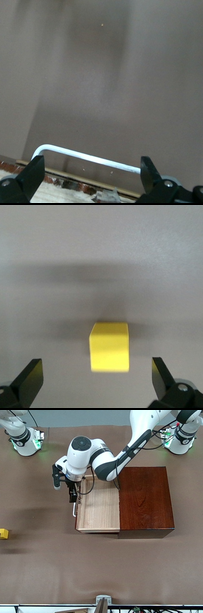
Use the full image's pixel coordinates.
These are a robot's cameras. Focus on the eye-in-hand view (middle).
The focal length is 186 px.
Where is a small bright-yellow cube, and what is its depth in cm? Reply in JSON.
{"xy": [109, 346], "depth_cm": 23.3}
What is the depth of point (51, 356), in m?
0.291
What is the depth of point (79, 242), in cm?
26.0
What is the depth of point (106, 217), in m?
0.252
